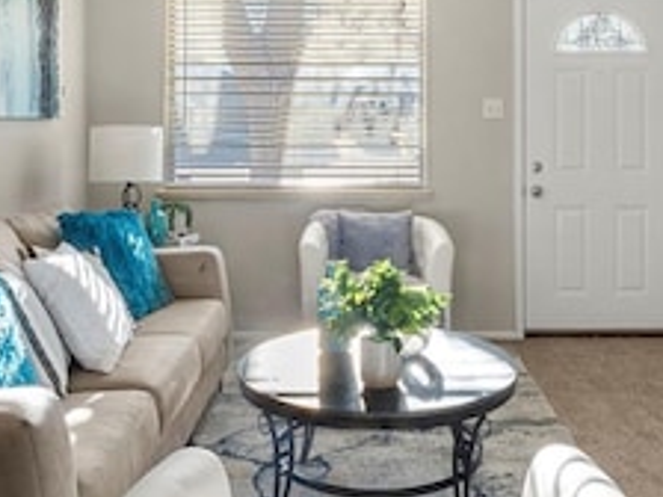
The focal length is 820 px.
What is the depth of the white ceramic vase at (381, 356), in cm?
225.4
